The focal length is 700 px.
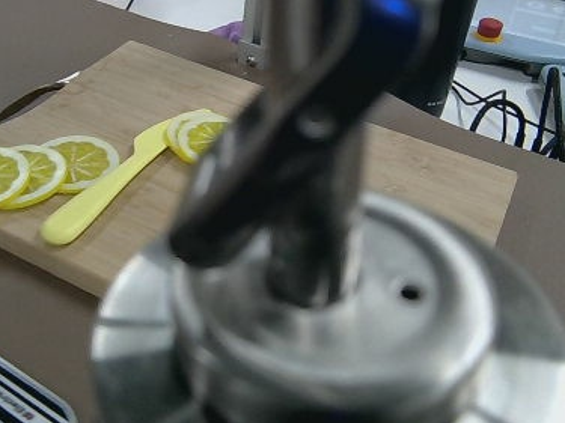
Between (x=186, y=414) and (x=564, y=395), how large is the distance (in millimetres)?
76

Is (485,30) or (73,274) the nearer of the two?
(73,274)

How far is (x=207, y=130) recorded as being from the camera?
18.74 inches

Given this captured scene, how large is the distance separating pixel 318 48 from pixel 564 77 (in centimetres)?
78.3

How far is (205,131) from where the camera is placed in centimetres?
47.4

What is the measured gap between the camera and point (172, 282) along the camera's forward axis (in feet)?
0.493

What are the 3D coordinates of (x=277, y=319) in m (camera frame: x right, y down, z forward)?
(-0.001, 0.021, 0.137)

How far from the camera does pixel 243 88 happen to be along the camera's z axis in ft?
1.780

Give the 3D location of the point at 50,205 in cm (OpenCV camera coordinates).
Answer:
(-13.9, -0.3, 41.1)

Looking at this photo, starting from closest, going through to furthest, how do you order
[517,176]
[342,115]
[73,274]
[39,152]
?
[342,115] → [73,274] → [39,152] → [517,176]

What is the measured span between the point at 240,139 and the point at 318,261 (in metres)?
0.029

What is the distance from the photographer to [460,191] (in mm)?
476

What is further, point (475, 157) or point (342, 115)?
point (475, 157)

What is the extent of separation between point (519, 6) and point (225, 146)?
0.938 meters

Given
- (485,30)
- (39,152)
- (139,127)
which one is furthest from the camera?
(485,30)

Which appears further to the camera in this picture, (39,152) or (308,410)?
(39,152)

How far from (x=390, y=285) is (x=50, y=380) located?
0.250 meters

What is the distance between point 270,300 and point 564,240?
38.6 centimetres

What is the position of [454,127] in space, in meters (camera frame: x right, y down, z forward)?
(0.136, -0.068, 0.563)

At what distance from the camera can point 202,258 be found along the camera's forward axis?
0.445ft

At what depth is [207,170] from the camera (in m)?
0.129

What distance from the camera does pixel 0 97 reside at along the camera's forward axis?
0.523 m

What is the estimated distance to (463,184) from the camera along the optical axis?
48.2cm
